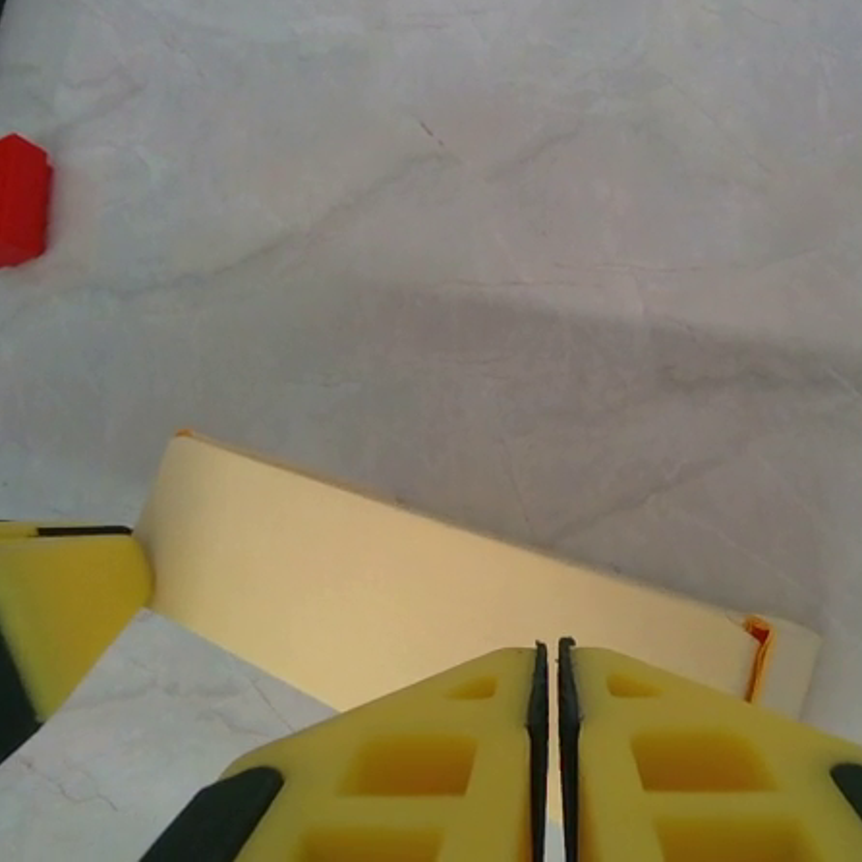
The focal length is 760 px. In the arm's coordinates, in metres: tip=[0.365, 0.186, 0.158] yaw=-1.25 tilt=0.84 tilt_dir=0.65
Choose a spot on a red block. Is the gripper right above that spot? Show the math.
Red block: at (8, 201)
Where the gripper would land: (719, 665)
Offset right in the image: about -0.333 m
Offset up in the image: about 0.221 m
Image right, in the arm's axes = (cos(yaw), sin(yaw)) = (cos(-1.25), sin(-1.25)) = (0.315, -0.949)
Image up, in the arm's axes = (-sin(yaw), cos(yaw)) = (0.949, 0.315)
Move = offset right * image right + offset up * image up = -0.333 * (0.315, -0.949) + 0.221 * (0.949, 0.315) = (0.105, 0.386) m
New position = tip + move = (0.365, 0.186) + (0.105, 0.386) = (0.470, 0.572) m
Distance to move = sqrt(0.105^2 + 0.386^2) = 0.400 m
Lined up (within 0.02 m)? 0.400 >= 0.02, so no
